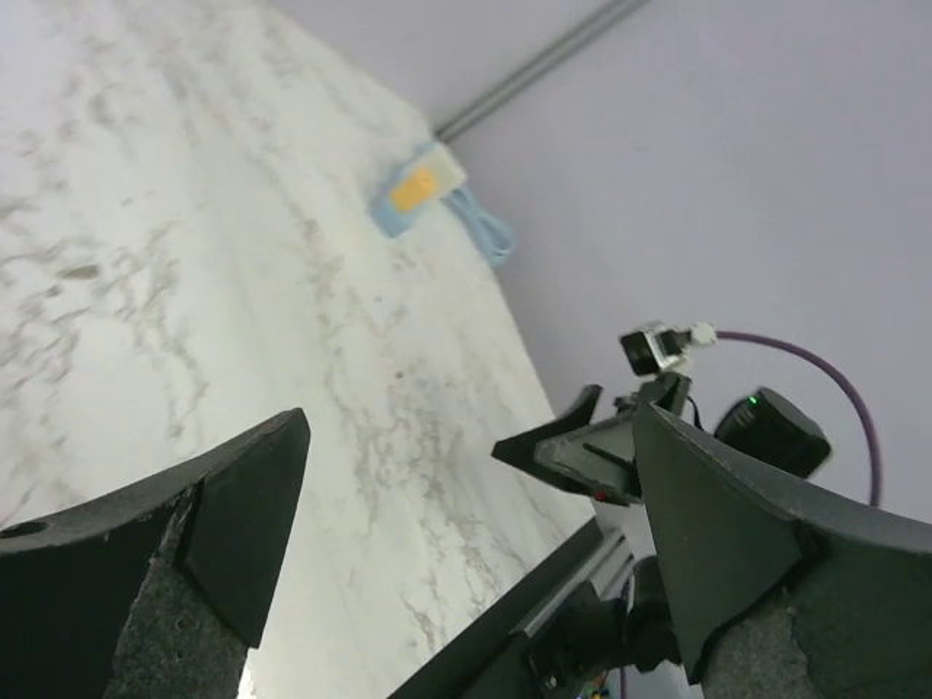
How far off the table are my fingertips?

about 22.3 cm

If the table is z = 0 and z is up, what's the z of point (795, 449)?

about 28.3 cm

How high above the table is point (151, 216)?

about 0.0 cm

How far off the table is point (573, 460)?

about 15.5 cm

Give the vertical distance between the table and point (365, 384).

about 0.0 cm

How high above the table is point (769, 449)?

about 26.7 cm

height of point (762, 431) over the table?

about 26.8 cm

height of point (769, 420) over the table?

about 27.6 cm

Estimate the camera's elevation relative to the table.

about 29.4 cm

